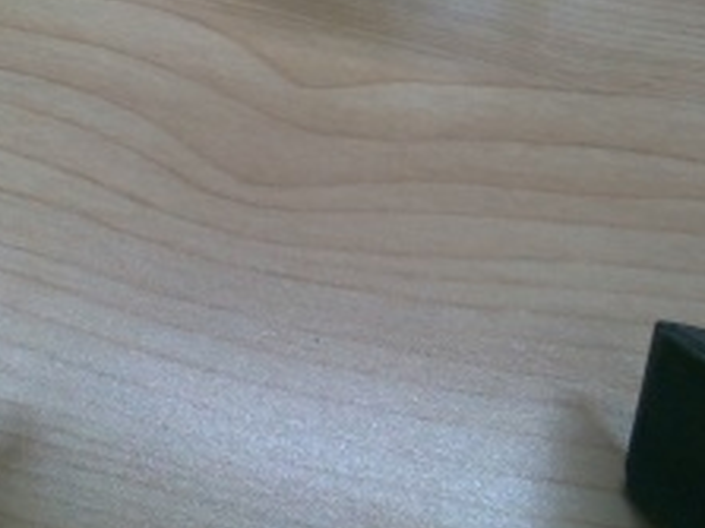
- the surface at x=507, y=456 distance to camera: 10.2 centimeters
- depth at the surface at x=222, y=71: 13.2 centimeters
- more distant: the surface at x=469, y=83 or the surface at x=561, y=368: the surface at x=469, y=83
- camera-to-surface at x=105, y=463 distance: 9.2 centimeters
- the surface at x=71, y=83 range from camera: 12.6 centimeters
